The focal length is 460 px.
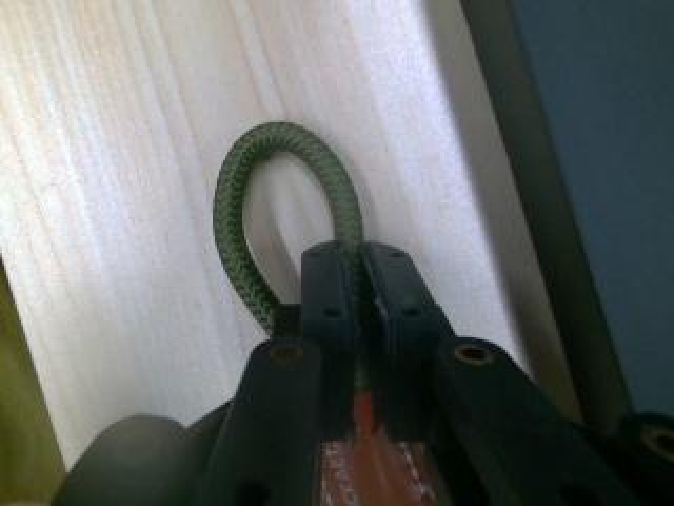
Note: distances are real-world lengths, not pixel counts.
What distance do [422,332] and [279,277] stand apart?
1.87 inches

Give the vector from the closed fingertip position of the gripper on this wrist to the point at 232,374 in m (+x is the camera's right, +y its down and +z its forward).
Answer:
(-0.029, 0.024, 0.002)

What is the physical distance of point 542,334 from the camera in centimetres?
10.9

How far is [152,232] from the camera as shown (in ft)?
0.38

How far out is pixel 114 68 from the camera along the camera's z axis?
0.11m

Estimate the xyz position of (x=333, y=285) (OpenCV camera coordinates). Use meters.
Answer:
(-0.001, 0.006, 0.081)

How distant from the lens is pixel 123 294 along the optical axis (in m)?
0.12

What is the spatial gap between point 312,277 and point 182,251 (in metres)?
0.05

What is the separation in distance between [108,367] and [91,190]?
47 mm

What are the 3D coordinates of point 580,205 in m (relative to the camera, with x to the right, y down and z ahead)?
(0.054, -0.011, 0.106)

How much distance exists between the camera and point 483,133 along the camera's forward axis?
108 mm

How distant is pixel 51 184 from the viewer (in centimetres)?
11.7

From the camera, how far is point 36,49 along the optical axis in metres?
0.12

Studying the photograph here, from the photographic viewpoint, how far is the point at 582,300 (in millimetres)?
105

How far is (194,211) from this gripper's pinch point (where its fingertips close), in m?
0.04

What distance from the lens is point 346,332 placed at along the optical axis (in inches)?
2.90

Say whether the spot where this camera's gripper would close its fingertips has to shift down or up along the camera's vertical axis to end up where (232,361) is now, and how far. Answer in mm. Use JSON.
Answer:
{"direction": "down", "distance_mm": 21}

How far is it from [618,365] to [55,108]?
0.495ft

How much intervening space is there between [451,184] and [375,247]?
0.03 meters

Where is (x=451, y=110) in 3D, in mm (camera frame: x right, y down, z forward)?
(27, -33, 109)

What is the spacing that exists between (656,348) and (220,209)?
0.330ft

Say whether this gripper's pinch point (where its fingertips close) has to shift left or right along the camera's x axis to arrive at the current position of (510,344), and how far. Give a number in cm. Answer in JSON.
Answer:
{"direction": "right", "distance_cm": 3.8}
